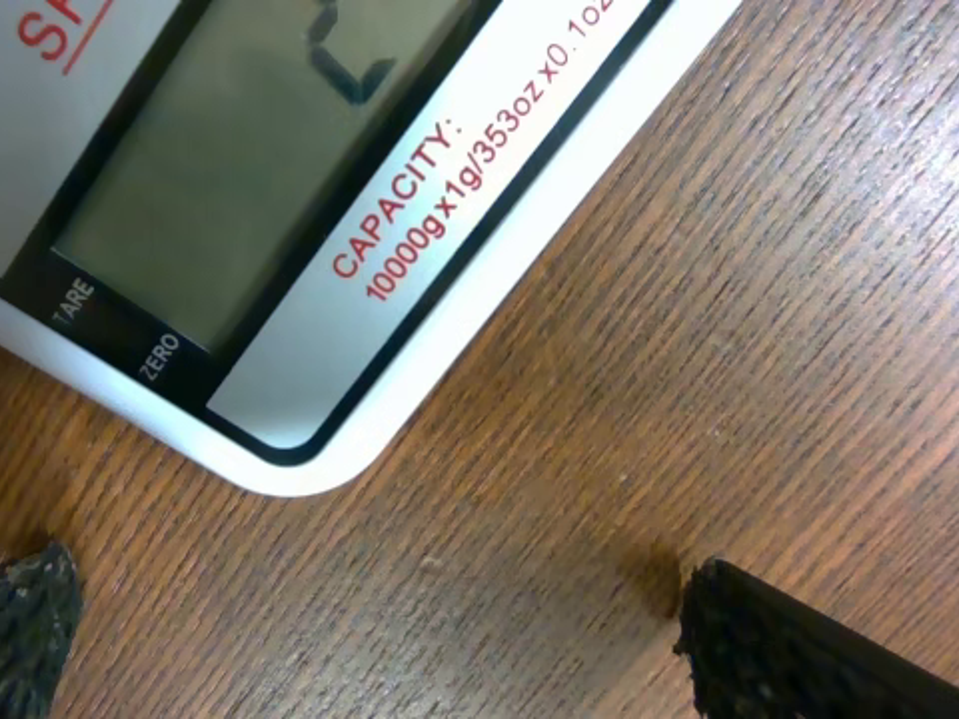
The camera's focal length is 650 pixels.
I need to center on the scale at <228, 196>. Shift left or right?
left

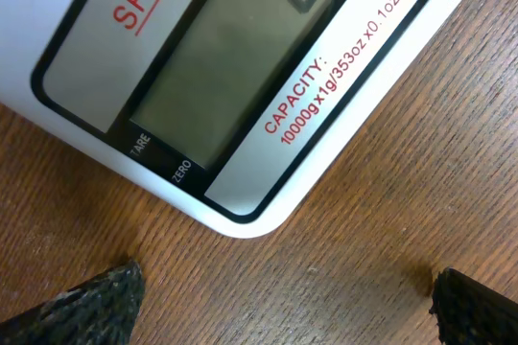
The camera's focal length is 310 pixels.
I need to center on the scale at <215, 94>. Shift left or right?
left

